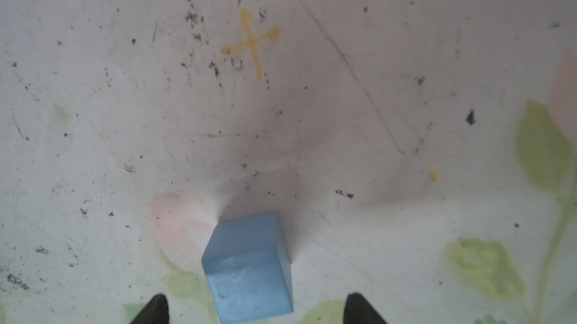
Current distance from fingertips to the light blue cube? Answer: roughly 0.015 m
